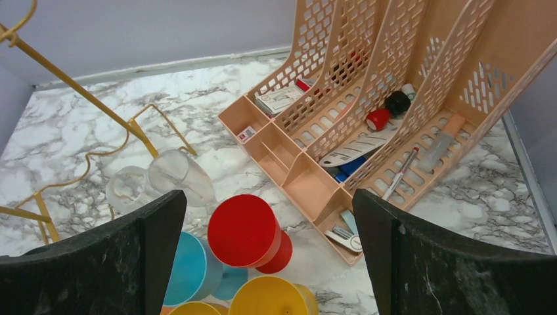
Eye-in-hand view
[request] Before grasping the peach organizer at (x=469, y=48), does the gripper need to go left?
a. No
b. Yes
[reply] a
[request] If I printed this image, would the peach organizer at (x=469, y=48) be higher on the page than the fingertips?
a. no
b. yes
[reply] b
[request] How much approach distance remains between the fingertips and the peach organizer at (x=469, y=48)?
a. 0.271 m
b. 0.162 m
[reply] a
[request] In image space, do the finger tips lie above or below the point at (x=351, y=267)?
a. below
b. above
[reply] b
